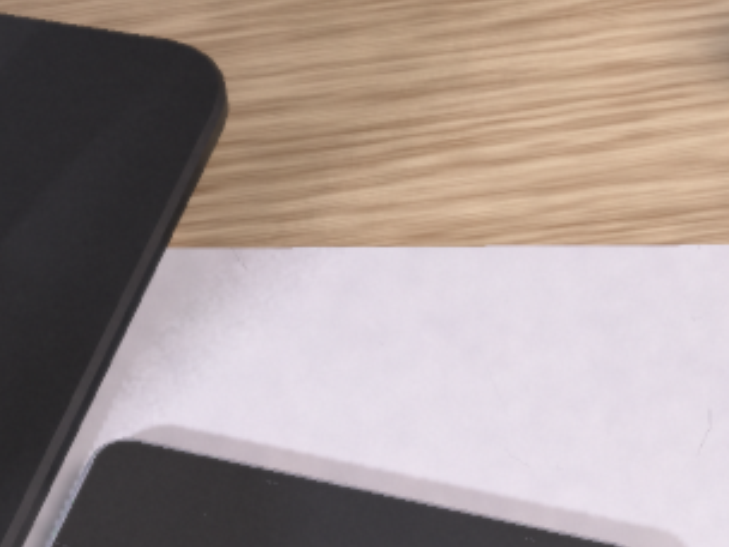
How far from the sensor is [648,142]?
720 millimetres

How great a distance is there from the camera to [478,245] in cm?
69.9

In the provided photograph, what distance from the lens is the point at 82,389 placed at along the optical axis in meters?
0.662

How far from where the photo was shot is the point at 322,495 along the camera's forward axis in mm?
635

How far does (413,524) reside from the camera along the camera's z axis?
627 millimetres
